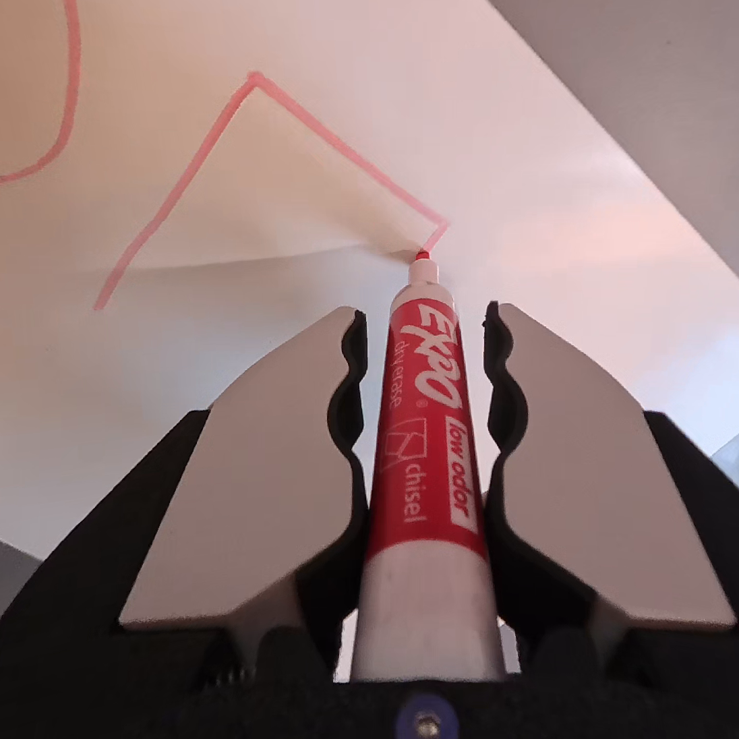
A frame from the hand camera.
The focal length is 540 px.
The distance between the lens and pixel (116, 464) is 8in.
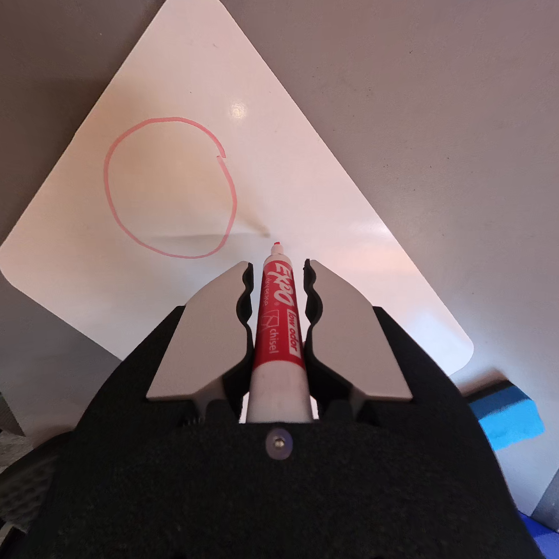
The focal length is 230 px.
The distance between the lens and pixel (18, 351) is 8in.
